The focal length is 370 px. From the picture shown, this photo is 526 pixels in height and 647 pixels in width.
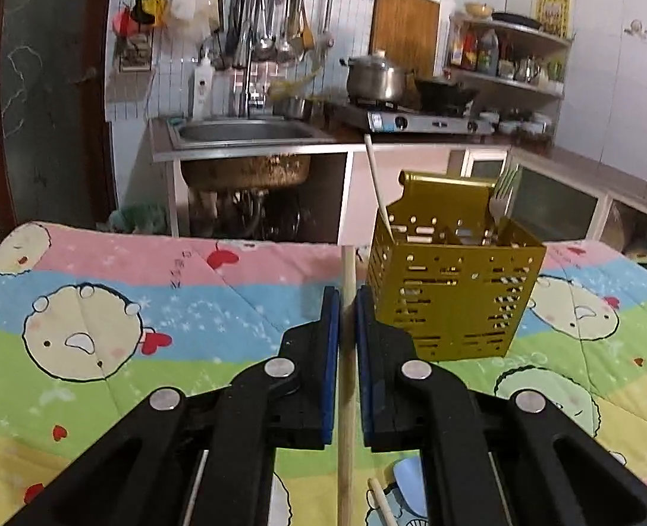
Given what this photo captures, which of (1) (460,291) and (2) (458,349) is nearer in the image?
(1) (460,291)

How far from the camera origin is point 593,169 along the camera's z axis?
4.460 feet

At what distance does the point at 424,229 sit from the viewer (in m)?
0.36

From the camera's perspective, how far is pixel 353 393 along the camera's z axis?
11.6 cm

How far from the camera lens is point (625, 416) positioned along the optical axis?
0.830 ft

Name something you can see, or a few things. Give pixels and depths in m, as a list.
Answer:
- cartoon-print quilt (121, 304): 0.359 m
- fork (501, 198): 0.344 m
- gold perforated utensil holder (451, 290): 0.305 m
- wooden chopstick (345, 423): 0.112 m

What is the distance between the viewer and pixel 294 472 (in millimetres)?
237

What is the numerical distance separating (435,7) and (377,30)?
434mm

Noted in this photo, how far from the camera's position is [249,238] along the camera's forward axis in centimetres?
149.1

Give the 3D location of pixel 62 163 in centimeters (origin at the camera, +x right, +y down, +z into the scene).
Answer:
(-111.8, -36.9, 123.2)

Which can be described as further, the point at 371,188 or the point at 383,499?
the point at 371,188

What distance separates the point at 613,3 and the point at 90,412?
250.2 cm

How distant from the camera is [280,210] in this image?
1.59 metres

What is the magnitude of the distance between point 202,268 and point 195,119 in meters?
1.10

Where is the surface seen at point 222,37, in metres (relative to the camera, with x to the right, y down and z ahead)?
(-0.425, -0.880, 1.231)

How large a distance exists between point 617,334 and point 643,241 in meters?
1.43

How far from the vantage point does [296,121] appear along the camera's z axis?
141.3 centimetres

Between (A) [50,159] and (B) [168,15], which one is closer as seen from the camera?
(B) [168,15]
